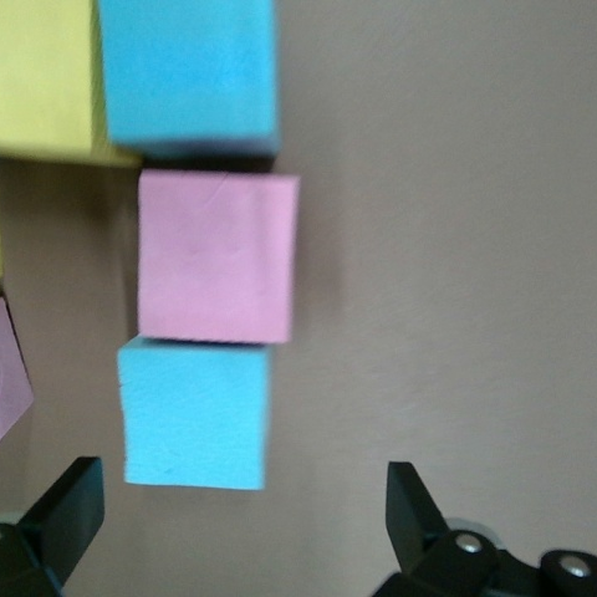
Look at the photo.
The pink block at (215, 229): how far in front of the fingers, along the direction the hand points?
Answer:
About 2.2cm.
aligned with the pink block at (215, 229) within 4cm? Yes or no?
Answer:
No.
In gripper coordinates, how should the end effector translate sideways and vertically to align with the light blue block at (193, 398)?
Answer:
2.2cm to the left, 2.4cm up.
